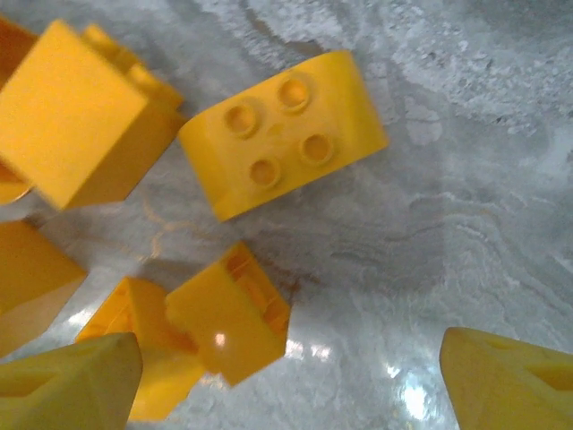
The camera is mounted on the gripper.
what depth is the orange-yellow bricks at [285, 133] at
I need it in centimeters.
9.8 cm
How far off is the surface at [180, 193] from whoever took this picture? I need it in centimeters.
12.3 cm
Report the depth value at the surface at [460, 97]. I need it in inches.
4.5 in
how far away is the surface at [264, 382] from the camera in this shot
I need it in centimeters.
12.9 cm
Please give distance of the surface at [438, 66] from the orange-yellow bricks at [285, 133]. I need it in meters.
0.058 m
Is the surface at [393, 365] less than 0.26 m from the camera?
Yes
